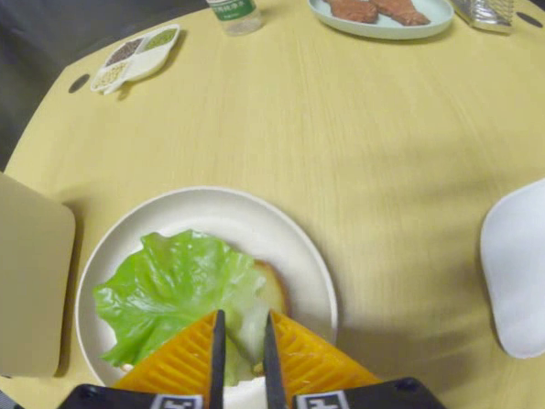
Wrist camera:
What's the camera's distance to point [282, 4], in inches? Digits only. 15.9
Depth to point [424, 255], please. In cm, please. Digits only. 19.7
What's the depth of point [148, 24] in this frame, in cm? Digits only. 57.2
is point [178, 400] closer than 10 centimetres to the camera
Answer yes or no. Yes.
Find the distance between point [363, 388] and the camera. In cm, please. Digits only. 7.1
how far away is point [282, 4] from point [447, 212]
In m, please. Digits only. 0.458
